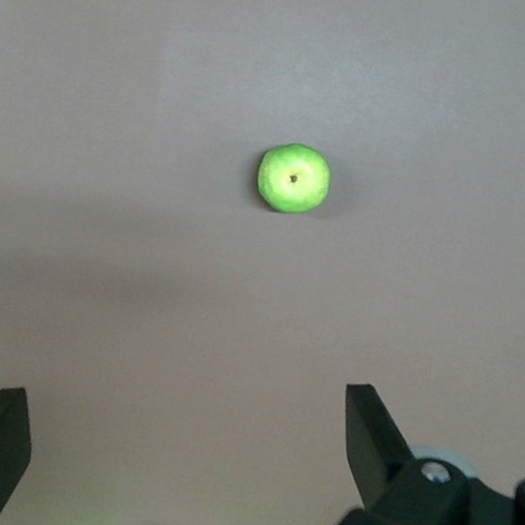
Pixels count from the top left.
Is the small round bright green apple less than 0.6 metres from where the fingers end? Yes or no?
Yes.
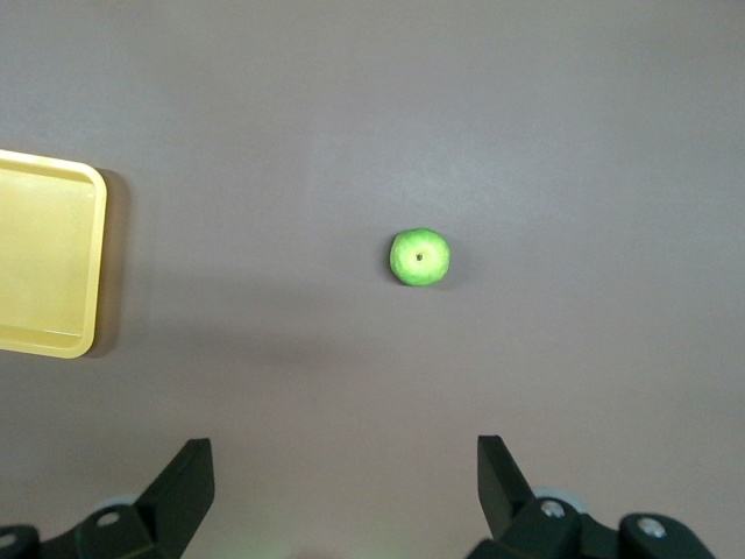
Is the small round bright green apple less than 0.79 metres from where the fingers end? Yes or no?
Yes.
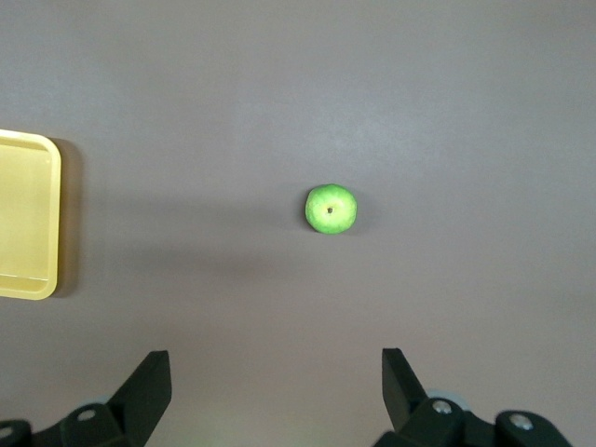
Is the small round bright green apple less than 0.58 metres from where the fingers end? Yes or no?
Yes.
